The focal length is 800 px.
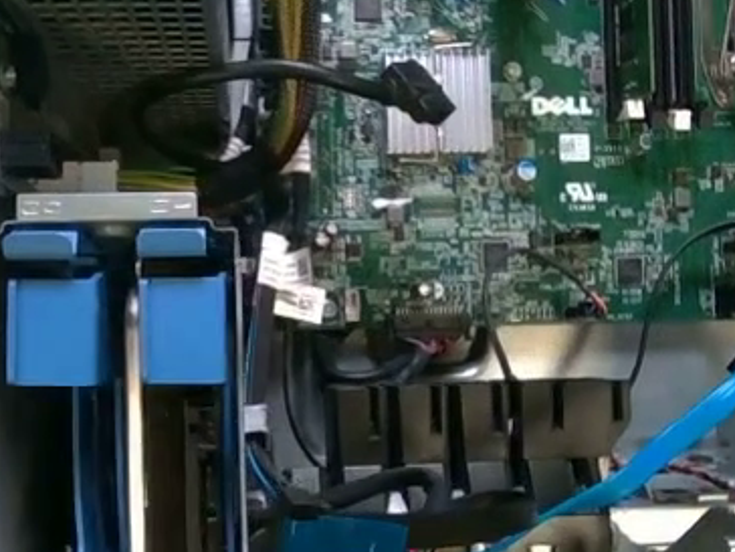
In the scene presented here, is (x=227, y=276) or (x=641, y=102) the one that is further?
(x=641, y=102)

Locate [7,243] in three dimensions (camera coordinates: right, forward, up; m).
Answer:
(-0.086, 0.181, 0.008)

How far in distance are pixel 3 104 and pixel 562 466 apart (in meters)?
0.20

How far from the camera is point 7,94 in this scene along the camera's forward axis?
8.22 inches

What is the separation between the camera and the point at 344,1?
1.143 ft

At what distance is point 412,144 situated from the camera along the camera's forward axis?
0.34 metres

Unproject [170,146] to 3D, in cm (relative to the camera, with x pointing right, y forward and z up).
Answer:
(-7.8, 30.9, 5.1)

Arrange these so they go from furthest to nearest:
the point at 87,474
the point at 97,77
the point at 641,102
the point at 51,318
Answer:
the point at 641,102, the point at 97,77, the point at 87,474, the point at 51,318

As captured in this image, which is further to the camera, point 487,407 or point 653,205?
point 653,205

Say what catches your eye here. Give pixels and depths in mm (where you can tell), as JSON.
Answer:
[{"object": "disk", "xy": [184, 443], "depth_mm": 195}, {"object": "blue data cable", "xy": [645, 464]}]

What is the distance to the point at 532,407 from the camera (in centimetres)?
26.9

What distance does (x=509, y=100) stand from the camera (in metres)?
0.35

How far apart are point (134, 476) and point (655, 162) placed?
0.878 feet

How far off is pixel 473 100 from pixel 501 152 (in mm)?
27

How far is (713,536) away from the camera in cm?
22.4

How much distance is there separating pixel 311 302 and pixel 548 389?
85 mm

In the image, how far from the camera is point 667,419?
0.37 meters

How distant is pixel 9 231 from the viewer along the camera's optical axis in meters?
0.19
